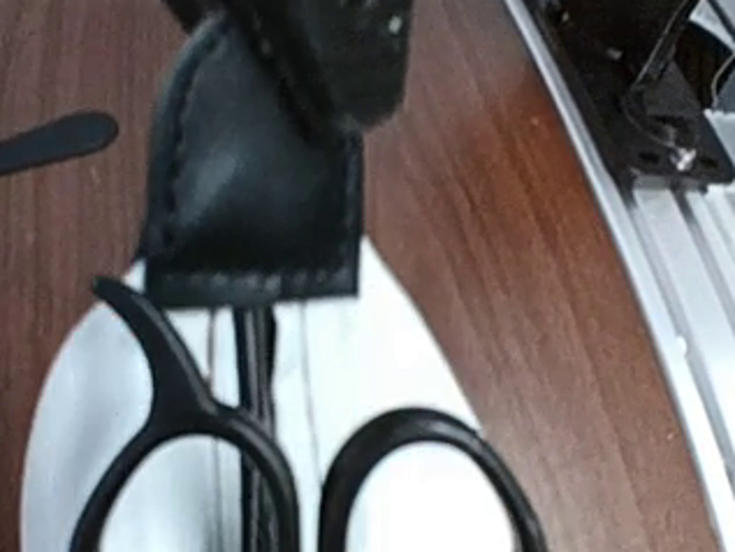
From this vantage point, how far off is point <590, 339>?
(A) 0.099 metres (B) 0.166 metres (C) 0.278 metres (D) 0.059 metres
C
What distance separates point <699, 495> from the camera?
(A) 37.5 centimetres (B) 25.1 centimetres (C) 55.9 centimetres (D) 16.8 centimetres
B
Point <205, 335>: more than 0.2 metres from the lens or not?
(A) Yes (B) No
B
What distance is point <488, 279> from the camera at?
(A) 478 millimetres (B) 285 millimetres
B
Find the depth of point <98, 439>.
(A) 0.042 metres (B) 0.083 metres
B
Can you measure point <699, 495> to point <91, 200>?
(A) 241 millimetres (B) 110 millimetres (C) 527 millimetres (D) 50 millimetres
A
